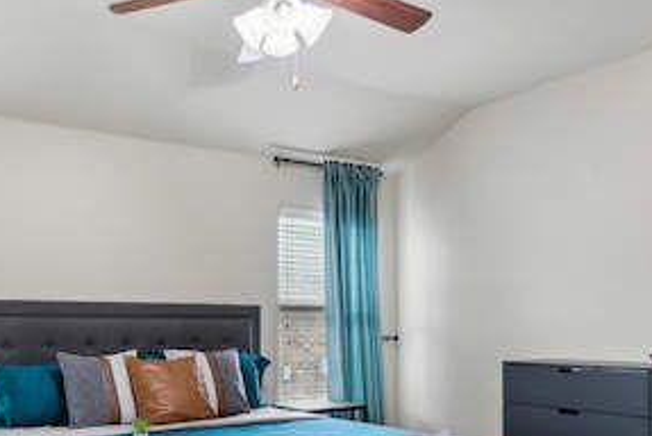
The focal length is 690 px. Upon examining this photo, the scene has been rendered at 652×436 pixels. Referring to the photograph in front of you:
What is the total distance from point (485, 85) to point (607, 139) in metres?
0.77

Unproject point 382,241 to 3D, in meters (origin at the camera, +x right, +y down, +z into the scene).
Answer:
(0.40, 0.21, 5.55)

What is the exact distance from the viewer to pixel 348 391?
194 inches

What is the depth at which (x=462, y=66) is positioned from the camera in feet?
14.3

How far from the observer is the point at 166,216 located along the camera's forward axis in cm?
437

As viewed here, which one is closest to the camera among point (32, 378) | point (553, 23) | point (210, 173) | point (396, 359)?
point (32, 378)

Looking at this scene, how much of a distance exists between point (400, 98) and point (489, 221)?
1.02m

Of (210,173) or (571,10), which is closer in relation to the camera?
(571,10)

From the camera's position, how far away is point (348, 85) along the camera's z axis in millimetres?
4457

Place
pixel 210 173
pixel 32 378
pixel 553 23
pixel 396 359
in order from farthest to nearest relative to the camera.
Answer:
pixel 396 359
pixel 210 173
pixel 553 23
pixel 32 378

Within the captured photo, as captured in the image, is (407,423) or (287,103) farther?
(407,423)

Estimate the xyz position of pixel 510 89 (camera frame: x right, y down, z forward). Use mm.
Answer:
(1092, -762, 4797)

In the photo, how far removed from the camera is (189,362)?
12.0 ft

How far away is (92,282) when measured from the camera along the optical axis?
394 centimetres

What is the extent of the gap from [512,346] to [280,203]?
1808 mm

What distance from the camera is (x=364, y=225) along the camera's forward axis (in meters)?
5.28

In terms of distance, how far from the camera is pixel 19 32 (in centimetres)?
326

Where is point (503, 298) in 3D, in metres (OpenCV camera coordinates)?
(1.13, 0.56, 4.84)

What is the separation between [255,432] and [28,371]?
1.21m

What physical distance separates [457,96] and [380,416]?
2235mm

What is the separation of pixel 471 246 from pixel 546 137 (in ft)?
2.76

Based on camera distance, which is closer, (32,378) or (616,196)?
(32,378)

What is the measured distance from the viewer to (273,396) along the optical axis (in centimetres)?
469
